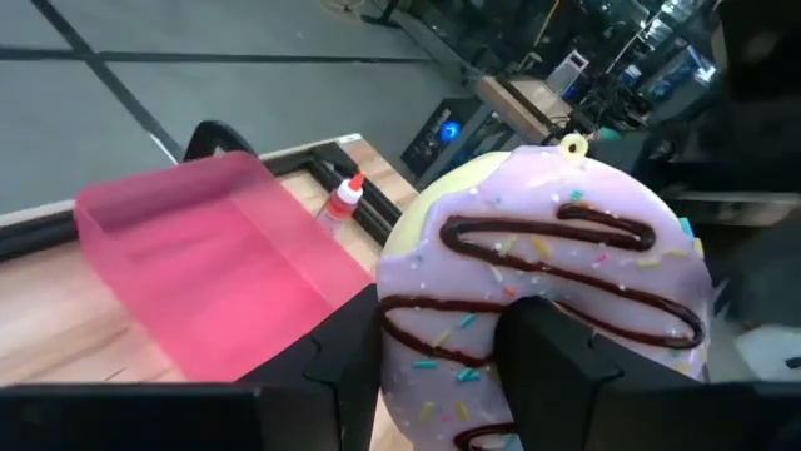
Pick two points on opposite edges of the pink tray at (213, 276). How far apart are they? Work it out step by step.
True size ≈ 19.3 cm
Edges: (133, 315), (283, 188)
Size in pixels = √((283 - 133)² + (315 - 188)²) = 197 px
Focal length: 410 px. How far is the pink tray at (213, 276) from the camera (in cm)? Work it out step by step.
Distance from the camera = focal length × true size / size in pixels = 410 × 19.3 / 197 = 40.2 cm
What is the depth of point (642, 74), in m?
2.664
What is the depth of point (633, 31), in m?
3.537
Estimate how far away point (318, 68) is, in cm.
302.9
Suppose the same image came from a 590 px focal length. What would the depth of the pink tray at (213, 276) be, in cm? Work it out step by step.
Distance from the camera = focal length × true size / size in pixels = 590 × 19.3 / 197 = 57.8 cm
